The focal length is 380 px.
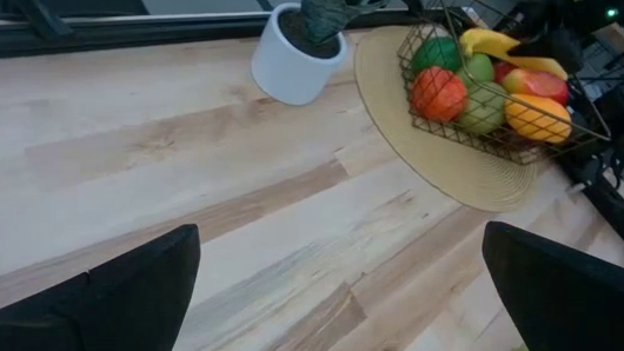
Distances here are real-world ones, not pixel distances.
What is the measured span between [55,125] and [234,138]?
159 millimetres

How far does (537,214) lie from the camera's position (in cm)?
59.1

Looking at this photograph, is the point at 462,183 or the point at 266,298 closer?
the point at 266,298

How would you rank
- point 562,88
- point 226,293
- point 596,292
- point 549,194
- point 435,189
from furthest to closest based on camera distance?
1. point 549,194
2. point 562,88
3. point 435,189
4. point 226,293
5. point 596,292

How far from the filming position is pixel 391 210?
1.484ft

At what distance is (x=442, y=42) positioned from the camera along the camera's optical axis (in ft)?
1.878

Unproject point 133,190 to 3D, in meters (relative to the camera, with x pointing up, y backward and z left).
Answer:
(-0.013, -0.323, 0.152)

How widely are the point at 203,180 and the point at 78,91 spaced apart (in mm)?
140

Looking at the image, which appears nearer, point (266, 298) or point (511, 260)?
point (511, 260)

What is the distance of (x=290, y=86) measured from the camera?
44.0 cm

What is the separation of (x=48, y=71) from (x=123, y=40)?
0.080 meters

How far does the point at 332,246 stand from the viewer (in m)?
0.387

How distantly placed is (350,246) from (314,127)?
152 mm

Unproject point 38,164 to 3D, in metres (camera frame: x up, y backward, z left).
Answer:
(0.009, -0.298, 0.218)

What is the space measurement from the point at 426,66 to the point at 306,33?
243 millimetres

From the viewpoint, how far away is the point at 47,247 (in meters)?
0.273

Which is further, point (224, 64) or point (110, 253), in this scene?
point (224, 64)

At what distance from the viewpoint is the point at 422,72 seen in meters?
0.571

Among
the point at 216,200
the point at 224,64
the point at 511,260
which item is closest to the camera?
the point at 511,260

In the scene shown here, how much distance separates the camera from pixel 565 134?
1.790 ft

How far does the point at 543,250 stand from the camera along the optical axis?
0.085 meters

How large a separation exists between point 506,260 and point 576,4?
57.2 cm

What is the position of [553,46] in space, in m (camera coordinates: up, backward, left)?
(0.175, -0.516, -0.328)
